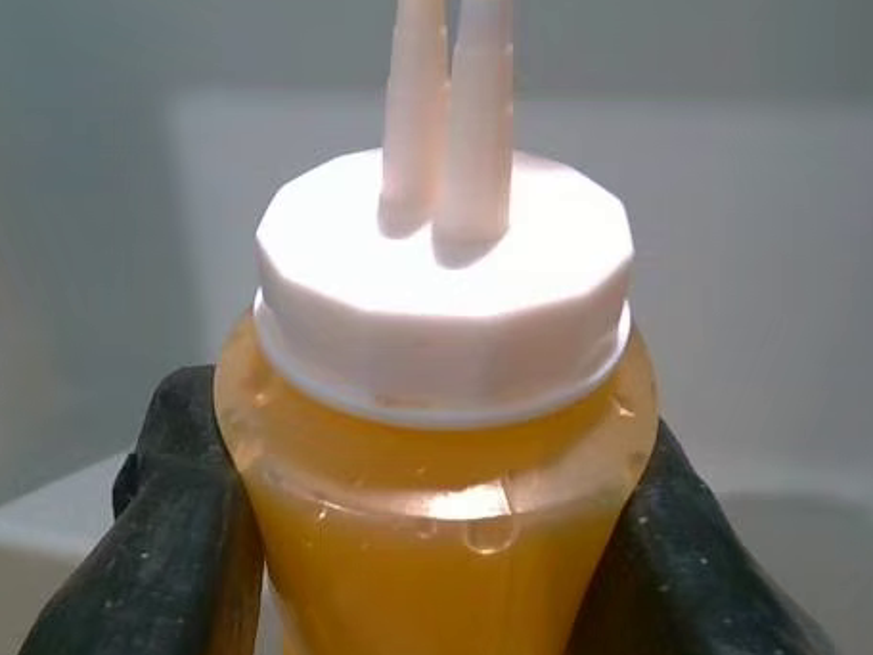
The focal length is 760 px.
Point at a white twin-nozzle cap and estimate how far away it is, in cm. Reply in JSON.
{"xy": [445, 269], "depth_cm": 6.1}
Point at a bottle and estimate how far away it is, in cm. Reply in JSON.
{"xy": [435, 383], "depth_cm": 6.1}
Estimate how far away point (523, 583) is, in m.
0.066
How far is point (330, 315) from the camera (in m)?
0.061
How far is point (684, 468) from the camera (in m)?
0.070
